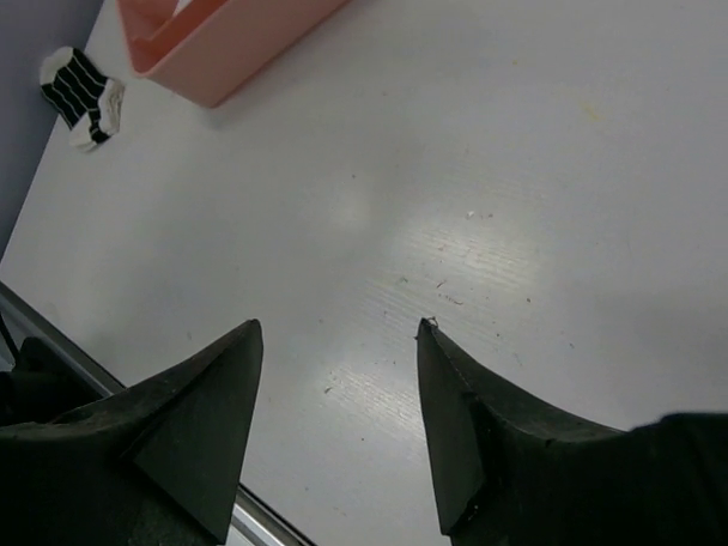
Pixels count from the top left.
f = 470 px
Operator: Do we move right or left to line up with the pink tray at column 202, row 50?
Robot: Left.
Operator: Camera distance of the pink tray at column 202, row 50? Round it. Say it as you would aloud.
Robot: Forty-two centimetres.
